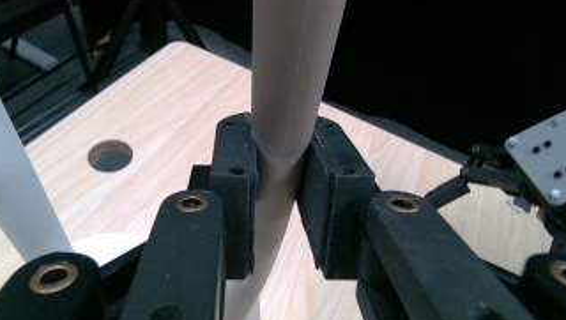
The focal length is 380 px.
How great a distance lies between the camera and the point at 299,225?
16.61 inches

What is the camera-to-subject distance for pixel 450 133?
1373 millimetres

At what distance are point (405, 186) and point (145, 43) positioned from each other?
1.340m

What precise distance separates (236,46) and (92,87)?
2.032 feet

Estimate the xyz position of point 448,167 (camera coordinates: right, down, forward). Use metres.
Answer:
(0.221, 0.009, 0.537)

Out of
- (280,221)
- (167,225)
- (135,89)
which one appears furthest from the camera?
(135,89)

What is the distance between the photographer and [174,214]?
70 millimetres

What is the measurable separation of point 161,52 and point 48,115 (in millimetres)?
886

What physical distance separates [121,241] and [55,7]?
96.3 centimetres

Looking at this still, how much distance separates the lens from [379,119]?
1436mm

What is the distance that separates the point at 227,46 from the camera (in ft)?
5.332

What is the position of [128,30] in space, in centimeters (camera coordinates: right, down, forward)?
(-57.7, -48.2, 136.3)

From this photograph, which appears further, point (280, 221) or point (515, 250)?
point (515, 250)

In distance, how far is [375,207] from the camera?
77 millimetres

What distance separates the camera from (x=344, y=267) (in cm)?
9.1

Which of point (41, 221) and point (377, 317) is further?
point (41, 221)

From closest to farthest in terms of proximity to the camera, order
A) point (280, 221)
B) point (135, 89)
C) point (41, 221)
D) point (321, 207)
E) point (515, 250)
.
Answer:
1. point (321, 207)
2. point (280, 221)
3. point (41, 221)
4. point (515, 250)
5. point (135, 89)

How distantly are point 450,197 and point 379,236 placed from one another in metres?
0.324

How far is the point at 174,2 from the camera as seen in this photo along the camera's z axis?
137.3cm

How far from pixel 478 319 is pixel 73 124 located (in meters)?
0.485

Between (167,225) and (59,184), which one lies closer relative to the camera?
(167,225)

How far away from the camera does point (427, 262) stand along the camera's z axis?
63 millimetres

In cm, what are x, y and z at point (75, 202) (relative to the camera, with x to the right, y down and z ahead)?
(-21.4, 4.4, 37.7)
